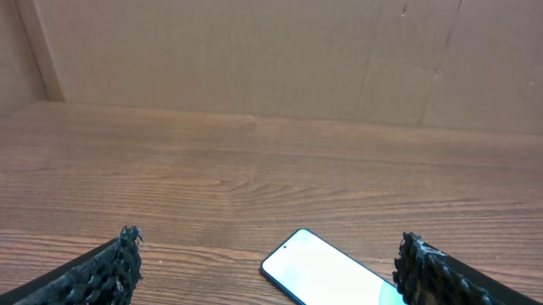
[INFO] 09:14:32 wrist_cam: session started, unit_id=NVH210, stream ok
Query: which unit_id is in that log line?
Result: The unit_id is NVH210.
Query: At what distance from the camera does pixel (514, 235) appear in mm? Just the number.
Result: 336
Query: Distance between the cardboard wall at (271, 59) and pixel (514, 235) please
I need it in mm. Just the number.
Result: 477
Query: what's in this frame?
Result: A flat, rounded rectangular object with a white face and dark edge lies on a brown wood-grain surface between two dark gripper fingers, with a plain brown panel behind.
Query: So is the cardboard wall at (271, 59) further from the camera than 240 millimeters, would you say?
Result: yep
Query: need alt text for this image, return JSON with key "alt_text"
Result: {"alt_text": "Wrist camera view of a white-faced, dark-edged slab on a wooden surface, with gripper fingers at both lower corners"}
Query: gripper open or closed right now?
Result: The gripper is open.
